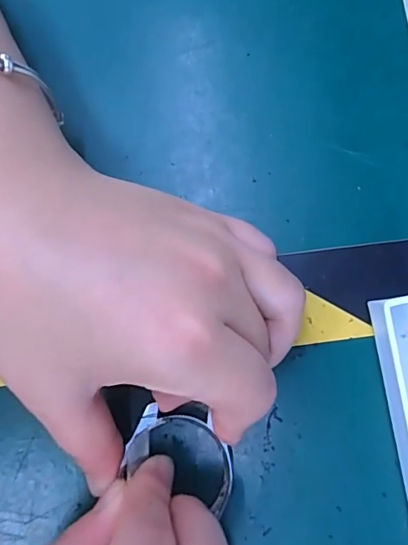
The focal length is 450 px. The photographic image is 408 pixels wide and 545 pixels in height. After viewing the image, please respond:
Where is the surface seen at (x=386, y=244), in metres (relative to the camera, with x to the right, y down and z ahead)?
(0.083, -0.013, 0.197)

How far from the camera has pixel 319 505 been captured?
195 millimetres

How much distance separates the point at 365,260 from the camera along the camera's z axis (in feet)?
0.650

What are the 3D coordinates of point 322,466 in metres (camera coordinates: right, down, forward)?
(0.049, 0.076, 0.196)

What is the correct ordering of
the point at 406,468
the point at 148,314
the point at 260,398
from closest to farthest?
the point at 148,314
the point at 260,398
the point at 406,468

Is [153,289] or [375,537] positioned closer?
[153,289]

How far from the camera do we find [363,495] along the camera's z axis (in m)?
0.194

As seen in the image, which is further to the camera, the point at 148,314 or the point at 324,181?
the point at 324,181

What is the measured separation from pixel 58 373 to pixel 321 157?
0.454 feet

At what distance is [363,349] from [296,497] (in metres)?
0.063

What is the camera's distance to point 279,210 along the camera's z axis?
0.667 ft

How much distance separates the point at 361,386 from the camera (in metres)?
0.196

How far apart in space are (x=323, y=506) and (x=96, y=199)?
149mm

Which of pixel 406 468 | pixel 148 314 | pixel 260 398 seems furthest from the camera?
pixel 406 468

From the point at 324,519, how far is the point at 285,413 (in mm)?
41

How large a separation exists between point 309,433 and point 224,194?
4.21 inches

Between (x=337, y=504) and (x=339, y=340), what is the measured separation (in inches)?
2.44

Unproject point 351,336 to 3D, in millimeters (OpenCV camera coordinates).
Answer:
(64, 26, 197)

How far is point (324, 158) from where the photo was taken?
7.98 inches

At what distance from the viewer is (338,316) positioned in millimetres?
198

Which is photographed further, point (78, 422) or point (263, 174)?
point (263, 174)

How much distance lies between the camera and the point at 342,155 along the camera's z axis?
20.2cm

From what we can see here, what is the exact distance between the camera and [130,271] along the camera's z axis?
14.2cm
